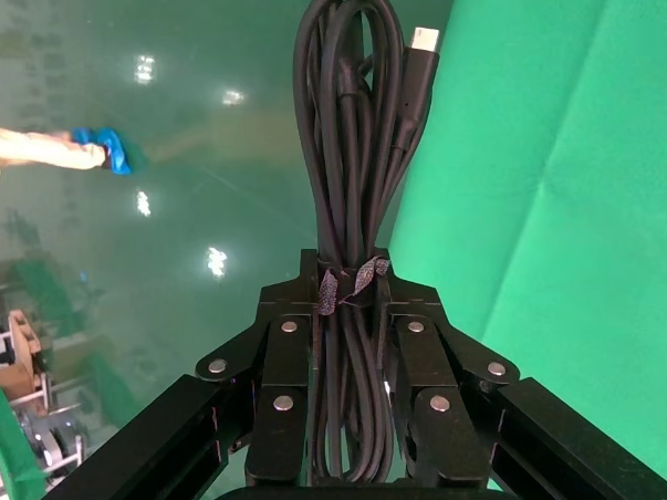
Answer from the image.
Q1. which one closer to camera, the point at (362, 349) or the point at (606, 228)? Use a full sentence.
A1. Comparing the point at (362, 349) and the point at (606, 228), the smaller distance from the camera belongs to the point at (362, 349).

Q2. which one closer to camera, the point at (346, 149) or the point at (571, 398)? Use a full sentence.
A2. Comparing the point at (346, 149) and the point at (571, 398), the smaller distance from the camera belongs to the point at (346, 149).

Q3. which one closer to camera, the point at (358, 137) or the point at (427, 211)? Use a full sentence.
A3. Comparing the point at (358, 137) and the point at (427, 211), the smaller distance from the camera belongs to the point at (358, 137).

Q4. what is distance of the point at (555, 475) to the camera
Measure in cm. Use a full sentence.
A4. From the viewpoint of this photo, the point at (555, 475) is 8.9 cm away.

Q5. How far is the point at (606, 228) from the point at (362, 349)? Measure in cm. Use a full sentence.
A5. In the real scene, the point at (606, 228) and the point at (362, 349) are separated by 27.6 cm, point to point.

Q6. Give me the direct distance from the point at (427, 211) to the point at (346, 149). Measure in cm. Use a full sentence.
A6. distance from the point at (427, 211) to the point at (346, 149) is roughly 30.6 cm

